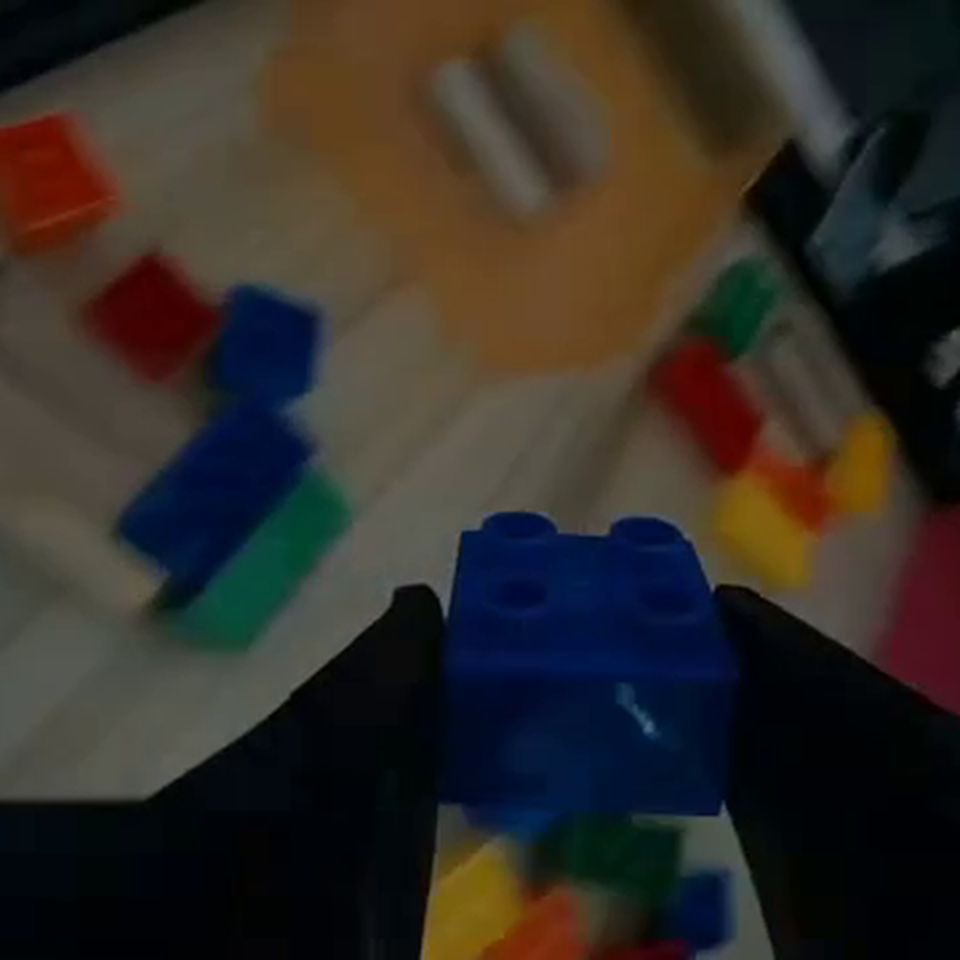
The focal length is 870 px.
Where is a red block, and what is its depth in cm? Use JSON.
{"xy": [697, 385], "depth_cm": 45.5}
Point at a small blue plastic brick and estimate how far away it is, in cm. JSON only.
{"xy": [590, 662], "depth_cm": 8.8}
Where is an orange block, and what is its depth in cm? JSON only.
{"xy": [44, 185], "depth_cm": 26.3}
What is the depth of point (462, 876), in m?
0.308
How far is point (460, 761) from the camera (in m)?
0.091
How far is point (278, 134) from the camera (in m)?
0.346
